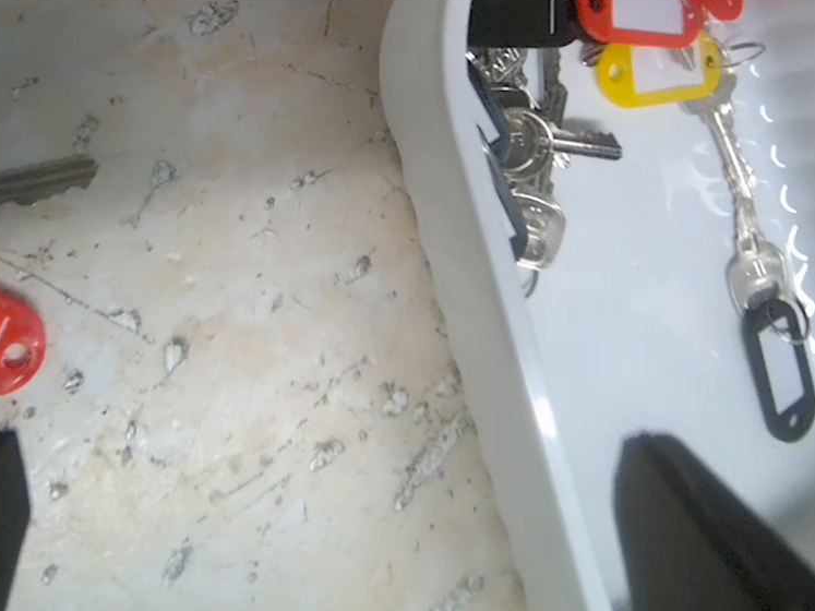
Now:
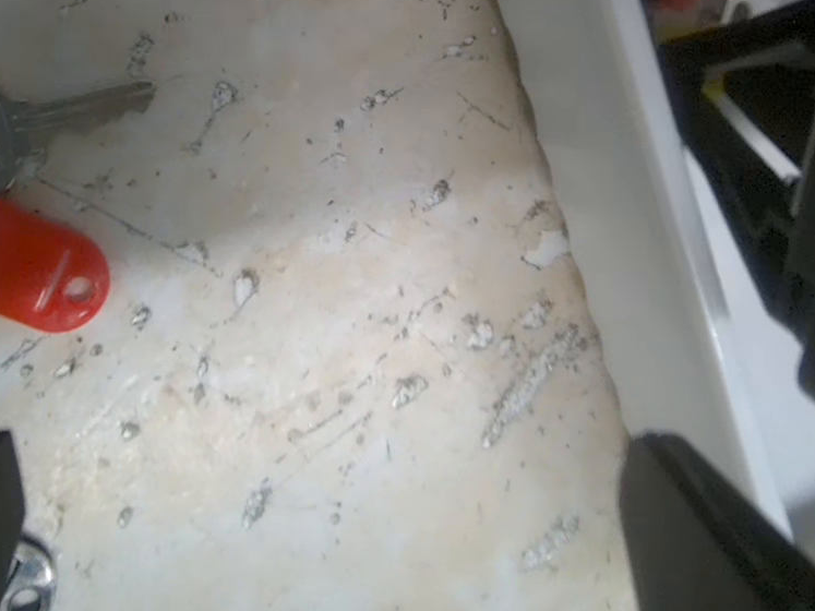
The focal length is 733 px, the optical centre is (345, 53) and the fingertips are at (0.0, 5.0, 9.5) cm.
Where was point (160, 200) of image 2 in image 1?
[98, 270]
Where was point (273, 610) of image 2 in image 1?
out of view
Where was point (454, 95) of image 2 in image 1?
[378, 176]
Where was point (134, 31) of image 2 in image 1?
[81, 111]
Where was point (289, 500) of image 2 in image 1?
[208, 559]
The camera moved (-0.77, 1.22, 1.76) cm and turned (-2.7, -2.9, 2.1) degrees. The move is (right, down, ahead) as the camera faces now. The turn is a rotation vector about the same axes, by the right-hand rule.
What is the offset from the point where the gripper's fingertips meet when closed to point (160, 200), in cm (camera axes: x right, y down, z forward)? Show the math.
Match in image 1: (98, 270)
Lens distortion: small, but non-square pixels can throw off triangulation
Depth ≈ 17.3 cm
Right of the camera ≈ -4.4 cm
Down from the camera ≈ 3.2 cm
From the fingertips = (right, down, depth) - fingertips = (-4.4, 3.2, 17.3) - (0.0, 5.0, 9.5) = (-4.4, -1.8, 7.8) cm
Is that point where the fingertips would close? no
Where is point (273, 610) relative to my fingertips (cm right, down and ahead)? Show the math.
Match in image 1: out of view, so can't triangulate
Depth ≈ 17.8 cm
Right of the camera ≈ -1.7 cm
Down from the camera ≈ 12.7 cm
From the fingertips = (right, down, depth) - fingertips = (-1.7, 12.7, 17.8) - (0.0, 5.0, 9.5) = (-1.7, 7.7, 8.3) cm
Is that point where the fingertips would close? no
